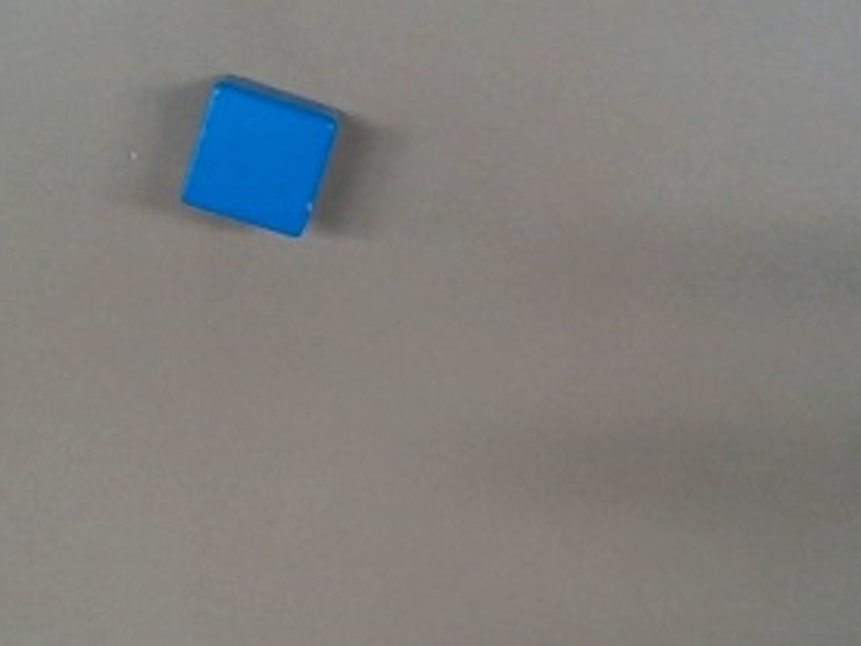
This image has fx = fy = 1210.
I'd like the distance from the camera to the blue block at (269, 138). Use millimeters. A rough figure will do. Answer in JSON.
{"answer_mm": 471}
Tell me how wide the blue block at (269, 138) is. Use millimeters. A rough figure will do. Answer in JSON.
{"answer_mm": 50}
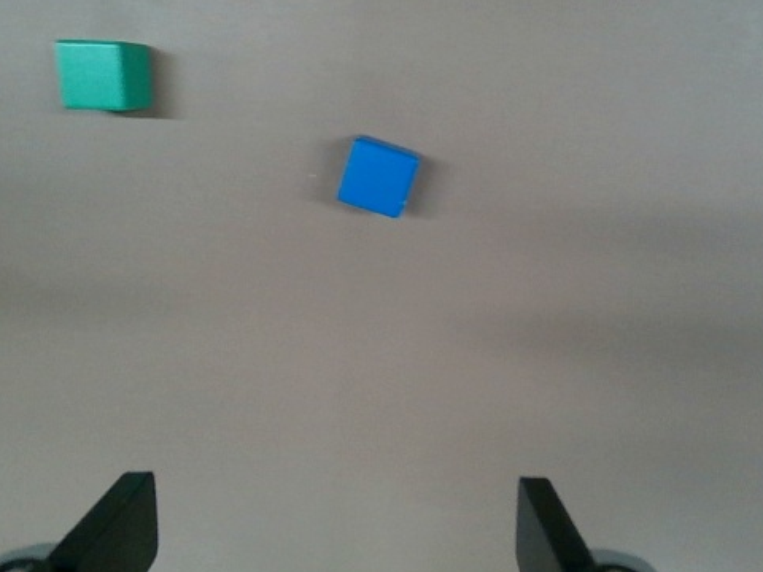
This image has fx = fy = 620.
I'd like the distance from the camera to the blue block at (377, 180). Use millimeters. A rough figure will do. Answer in JSON.
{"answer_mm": 469}
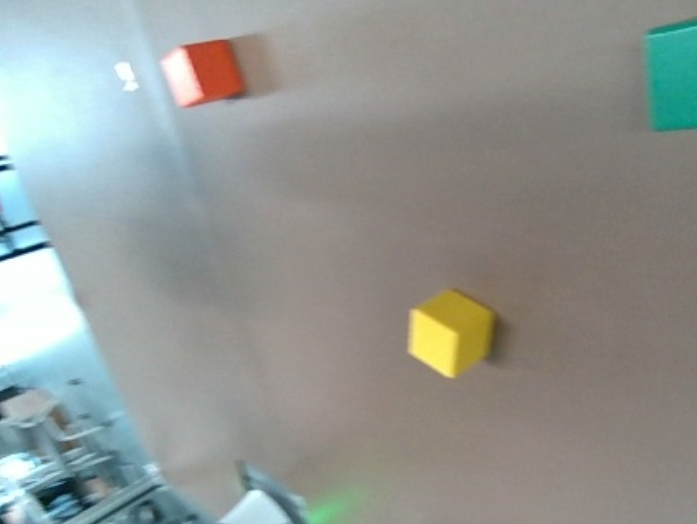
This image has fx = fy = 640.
I'd like the distance from the camera to the red block at (202, 73). Use millimeters. A rough figure will do. Answer in JSON.
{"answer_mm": 617}
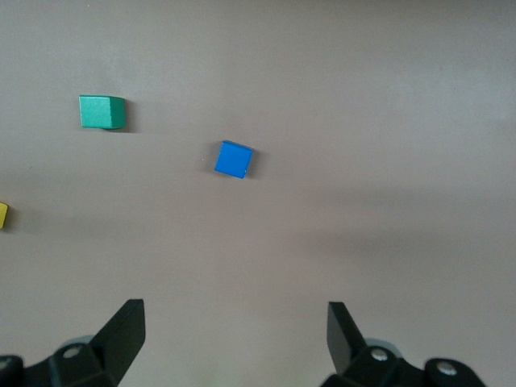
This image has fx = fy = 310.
I'd like the distance from the camera to the blue block at (234, 160). Use millimeters. A rough figure will do. Answer in JSON.
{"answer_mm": 506}
